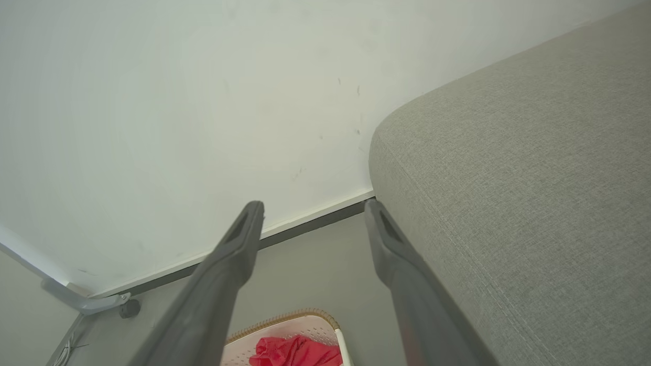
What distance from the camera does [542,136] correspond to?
0.844ft

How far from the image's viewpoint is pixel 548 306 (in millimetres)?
166

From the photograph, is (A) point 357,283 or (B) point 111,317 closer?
(A) point 357,283

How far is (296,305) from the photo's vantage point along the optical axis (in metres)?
0.622

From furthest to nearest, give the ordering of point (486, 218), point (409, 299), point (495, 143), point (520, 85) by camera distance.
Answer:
point (520, 85) → point (495, 143) → point (486, 218) → point (409, 299)

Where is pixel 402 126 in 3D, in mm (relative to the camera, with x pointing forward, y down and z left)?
(419, -90, -124)

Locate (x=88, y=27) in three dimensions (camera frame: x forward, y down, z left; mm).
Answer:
(489, -308, 466)

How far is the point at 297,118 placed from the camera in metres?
0.620

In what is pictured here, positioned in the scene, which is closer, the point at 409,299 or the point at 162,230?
the point at 409,299

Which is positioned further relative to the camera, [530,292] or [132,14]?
[132,14]

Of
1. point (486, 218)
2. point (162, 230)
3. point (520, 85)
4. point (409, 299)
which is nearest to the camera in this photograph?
point (409, 299)

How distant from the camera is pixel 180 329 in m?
0.059

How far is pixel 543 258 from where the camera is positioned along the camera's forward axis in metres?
0.184

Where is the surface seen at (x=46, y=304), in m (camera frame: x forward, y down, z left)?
(0.714, 0.379, 0.876)

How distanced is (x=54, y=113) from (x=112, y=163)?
6.16 inches

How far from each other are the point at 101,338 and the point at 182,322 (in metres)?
1.115

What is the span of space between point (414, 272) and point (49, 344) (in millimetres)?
1154

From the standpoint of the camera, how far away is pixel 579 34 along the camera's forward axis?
15.14 inches

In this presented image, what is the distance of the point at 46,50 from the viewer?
49.8cm

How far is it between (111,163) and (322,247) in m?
0.597

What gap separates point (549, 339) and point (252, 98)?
609mm

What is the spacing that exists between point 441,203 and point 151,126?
0.644 meters

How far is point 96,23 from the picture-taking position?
1.600 feet
